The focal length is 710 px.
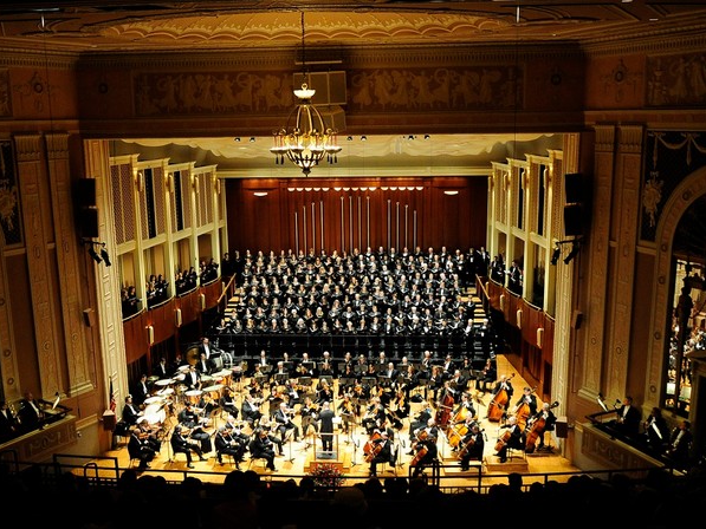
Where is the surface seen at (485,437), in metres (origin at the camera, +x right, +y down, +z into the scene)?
(2.38, 3.12, 12.82)

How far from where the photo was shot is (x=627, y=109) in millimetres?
10546

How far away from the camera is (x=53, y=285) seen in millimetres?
11602

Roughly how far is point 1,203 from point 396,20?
6.54 metres

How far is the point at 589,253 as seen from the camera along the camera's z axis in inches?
456

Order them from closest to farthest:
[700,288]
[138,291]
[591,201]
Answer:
[700,288]
[591,201]
[138,291]

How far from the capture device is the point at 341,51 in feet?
37.3

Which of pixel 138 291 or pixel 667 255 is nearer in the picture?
pixel 667 255

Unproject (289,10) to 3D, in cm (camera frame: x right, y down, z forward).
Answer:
(-72, -287, 797)

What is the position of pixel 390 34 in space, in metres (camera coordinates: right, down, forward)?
(0.55, -3.37, 10.39)

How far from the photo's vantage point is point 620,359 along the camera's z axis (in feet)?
36.4

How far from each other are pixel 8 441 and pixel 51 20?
6.29m

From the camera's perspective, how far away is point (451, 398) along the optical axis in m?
12.7

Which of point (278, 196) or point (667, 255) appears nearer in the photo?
point (667, 255)

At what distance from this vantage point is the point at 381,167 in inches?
880

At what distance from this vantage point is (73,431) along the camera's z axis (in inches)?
460

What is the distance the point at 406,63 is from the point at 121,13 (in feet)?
17.7

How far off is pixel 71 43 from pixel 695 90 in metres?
8.71

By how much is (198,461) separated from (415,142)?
10630mm

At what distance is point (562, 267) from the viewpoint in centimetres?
1241

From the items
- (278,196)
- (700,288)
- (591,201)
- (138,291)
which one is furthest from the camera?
(278,196)

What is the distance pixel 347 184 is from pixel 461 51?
1264 cm

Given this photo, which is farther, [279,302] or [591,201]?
[279,302]
